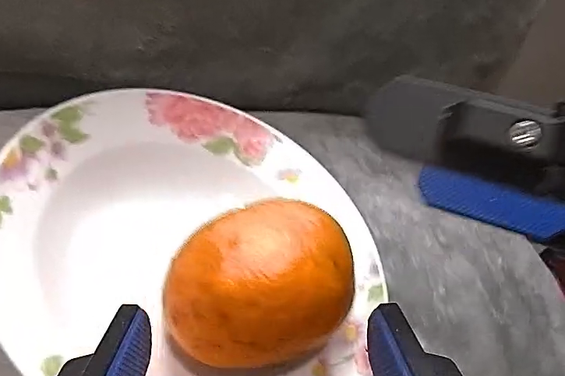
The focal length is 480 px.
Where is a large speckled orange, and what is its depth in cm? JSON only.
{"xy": [259, 286], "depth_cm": 14.3}
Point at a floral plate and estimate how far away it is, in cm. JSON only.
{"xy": [86, 209], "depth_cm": 20.3}
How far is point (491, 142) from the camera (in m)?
0.09
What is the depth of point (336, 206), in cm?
24.5
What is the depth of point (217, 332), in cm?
14.4
